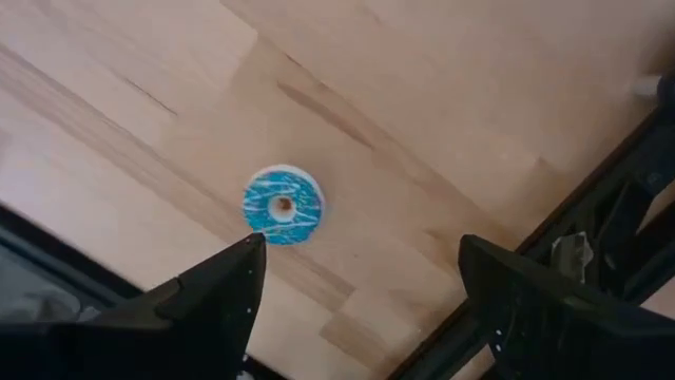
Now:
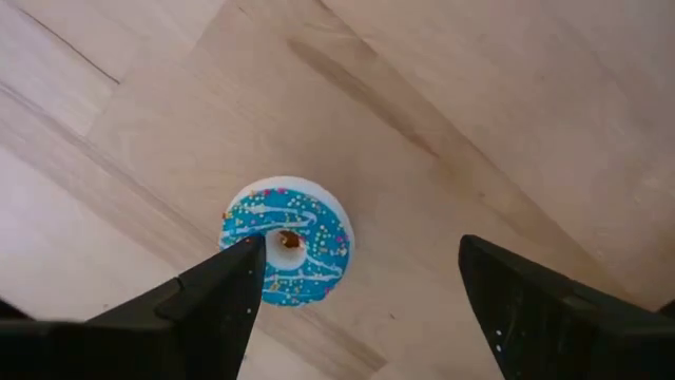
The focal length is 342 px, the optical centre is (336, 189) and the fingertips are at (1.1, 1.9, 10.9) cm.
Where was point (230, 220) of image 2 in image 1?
[248, 191]
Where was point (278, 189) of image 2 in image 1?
[277, 171]
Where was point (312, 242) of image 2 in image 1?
[298, 202]
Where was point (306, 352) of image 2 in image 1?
[298, 283]
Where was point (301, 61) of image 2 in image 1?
[286, 96]
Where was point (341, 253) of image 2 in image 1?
[316, 208]
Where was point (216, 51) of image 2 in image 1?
[236, 93]
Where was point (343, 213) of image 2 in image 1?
[316, 184]
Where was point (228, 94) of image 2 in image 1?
[245, 119]
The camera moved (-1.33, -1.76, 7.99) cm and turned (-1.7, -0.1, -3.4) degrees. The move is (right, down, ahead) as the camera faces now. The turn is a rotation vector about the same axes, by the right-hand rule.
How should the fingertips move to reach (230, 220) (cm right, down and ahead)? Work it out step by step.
Match in image 1: (248, 191)
Lens distortion: small
Corrected for the turn = (248, 191) rotated by (1.7, 0.1, 3.4) degrees = (249, 176)
Shift in y = 176 - 220 = -44 px
Pixels from centre = 176 - 189 = -13 px
Depth = (focal length · move down - pixels from centre · move ahead) / shift = (342 · (-1.76) - (-13) · 7.99) / (-44) = (-601.92 - (-103.87)) / (-44) = -498.05 / (-44) = 11.3 cm
Right of the camera = (x - centre x) · depth / focal length = (230 - 336) · 11.3 / 342 = -3.5 cm
Down from the camera = (y - centre y) · depth / focal length = (220 - 189) · 11.3 / 342 = 1.0 cm
Offset = (right, down, depth) - fingertips = (-3.5, 1.0, 11.3) - (1.1, 1.9, 10.9) = (-4.6, -0.9, 0.4) cm
Is that point where the fingertips would close? maybe
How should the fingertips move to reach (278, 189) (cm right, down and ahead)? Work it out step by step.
Match in image 1: (277, 171)
Lens distortion: small
Corrected for the turn = (277, 171) rotated by (1.7, 0.1, 3.4) degrees = (279, 157)
Shift in y = 157 - 189 = -32 px
Pixels from centre = 157 - 189 = -32 px
Depth = (focal length · move down - pixels from centre · move ahead) / shift = (342 · (-1.76) - (-32) · 7.99) / (-32) = (-601.92 - (-255.68)) / (-32) = -346.24 / (-32) = 10.8 cm
Right of the camera = (x - centre x) · depth / focal length = (278 - 336) · 10.8 / 342 = -1.8 cm
Down from the camera = (y - centre y) · depth / focal length = (189 - 189) · 10.8 / 342 = 0.0 cm
Offset = (right, down, depth) - fingertips = (-1.8, 0.0, 10.8) - (1.1, 1.9, 10.9) = (-2.9, -1.9, -0.1) cm
Is that point where the fingertips would close? maybe
